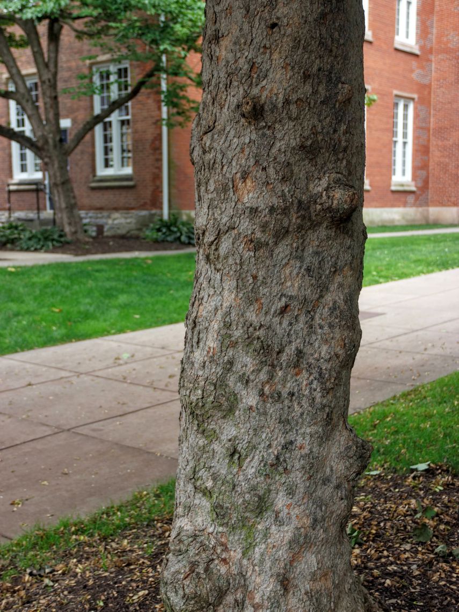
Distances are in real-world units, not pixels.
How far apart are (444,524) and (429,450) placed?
101 cm

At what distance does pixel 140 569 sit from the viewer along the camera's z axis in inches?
121

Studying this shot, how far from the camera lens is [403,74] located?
26.0m

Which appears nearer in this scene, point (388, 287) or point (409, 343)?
point (409, 343)

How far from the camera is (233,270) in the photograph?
92.3 inches

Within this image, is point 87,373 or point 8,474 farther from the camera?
point 87,373

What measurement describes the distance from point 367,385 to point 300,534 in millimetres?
4077

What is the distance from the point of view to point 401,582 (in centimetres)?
290

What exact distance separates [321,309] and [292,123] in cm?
60

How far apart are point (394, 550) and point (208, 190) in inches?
72.7

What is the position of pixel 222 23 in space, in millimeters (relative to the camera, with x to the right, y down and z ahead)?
(-23, -919, 2348)

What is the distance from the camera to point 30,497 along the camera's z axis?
4.07m

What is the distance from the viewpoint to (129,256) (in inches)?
608

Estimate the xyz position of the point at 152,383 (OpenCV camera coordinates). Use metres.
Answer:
(-0.69, 0.70, 6.48)

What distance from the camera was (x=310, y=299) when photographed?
2320 mm

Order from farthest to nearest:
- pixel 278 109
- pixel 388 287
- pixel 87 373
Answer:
pixel 388 287, pixel 87 373, pixel 278 109

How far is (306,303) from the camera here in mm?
2318

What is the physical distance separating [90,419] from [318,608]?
342 centimetres

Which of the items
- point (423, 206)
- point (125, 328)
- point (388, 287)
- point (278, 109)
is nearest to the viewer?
point (278, 109)

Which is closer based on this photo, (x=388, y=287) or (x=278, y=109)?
(x=278, y=109)

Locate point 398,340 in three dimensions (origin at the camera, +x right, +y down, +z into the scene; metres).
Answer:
(1.91, 0.39, 8.12)

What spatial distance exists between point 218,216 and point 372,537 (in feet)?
5.94

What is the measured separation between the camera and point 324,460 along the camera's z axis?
7.75ft
